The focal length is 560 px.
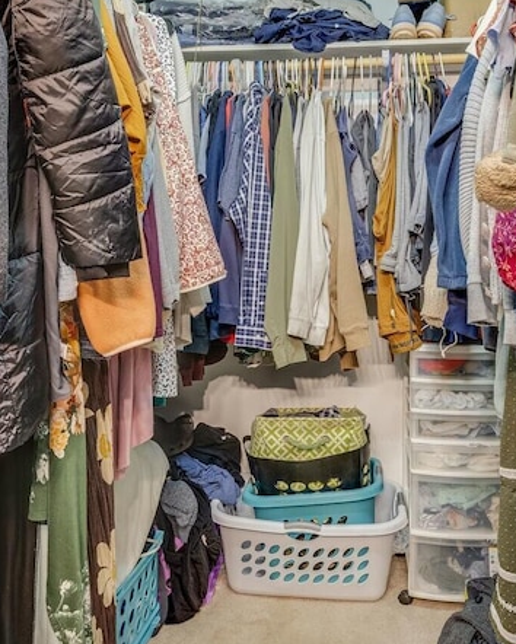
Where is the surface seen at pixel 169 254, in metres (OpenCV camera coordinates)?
(-0.18, -0.15, 1.22)

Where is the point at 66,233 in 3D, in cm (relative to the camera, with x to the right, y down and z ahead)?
(-27, -13, 83)

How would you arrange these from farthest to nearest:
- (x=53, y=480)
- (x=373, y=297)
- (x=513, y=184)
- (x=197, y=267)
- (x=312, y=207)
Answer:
(x=373, y=297)
(x=312, y=207)
(x=197, y=267)
(x=53, y=480)
(x=513, y=184)

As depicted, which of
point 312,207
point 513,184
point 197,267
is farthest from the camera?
point 312,207

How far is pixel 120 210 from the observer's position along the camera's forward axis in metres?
0.84

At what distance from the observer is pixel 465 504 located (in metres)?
1.79

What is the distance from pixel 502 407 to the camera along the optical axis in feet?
3.55

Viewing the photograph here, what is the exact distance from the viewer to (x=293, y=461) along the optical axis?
1836mm

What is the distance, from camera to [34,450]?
105cm

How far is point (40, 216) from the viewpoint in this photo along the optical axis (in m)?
0.90

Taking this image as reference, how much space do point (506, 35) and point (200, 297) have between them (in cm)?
94

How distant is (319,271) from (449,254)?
45 cm

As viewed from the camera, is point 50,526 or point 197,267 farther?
point 197,267

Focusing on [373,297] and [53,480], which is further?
[373,297]

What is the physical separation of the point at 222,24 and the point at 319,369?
1.35 metres

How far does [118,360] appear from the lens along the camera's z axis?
1214 mm

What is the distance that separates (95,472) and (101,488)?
40 mm

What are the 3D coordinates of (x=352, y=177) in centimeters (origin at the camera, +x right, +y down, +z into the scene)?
(31, -48, 179)

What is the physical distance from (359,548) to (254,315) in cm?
81

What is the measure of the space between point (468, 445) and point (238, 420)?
0.95 metres

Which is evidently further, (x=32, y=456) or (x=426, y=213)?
(x=426, y=213)

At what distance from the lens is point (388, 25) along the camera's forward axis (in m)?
1.97

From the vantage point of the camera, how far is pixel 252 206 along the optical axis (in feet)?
5.75
